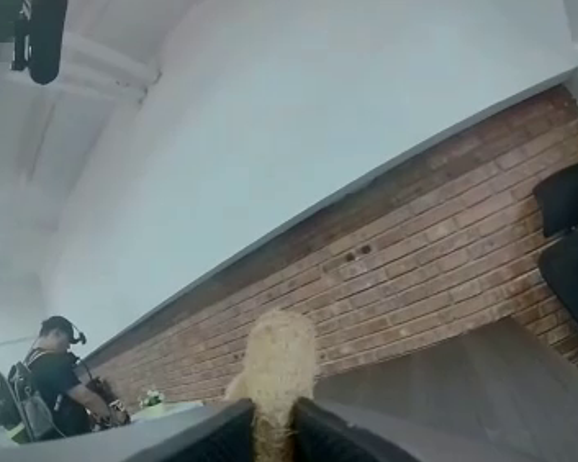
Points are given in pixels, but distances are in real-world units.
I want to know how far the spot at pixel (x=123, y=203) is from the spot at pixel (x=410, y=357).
The distance from the spot at pixel (x=123, y=203) to the spot at pixel (x=410, y=357) is 6.3 feet.
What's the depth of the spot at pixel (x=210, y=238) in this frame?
The camera is separated from the spot at pixel (x=210, y=238) by 3.8 feet.
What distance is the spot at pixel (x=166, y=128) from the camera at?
The spot at pixel (x=166, y=128) is at a depth of 4.5 feet.
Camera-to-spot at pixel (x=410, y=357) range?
The range from the camera to the spot at pixel (x=410, y=357) is 2.6 feet.
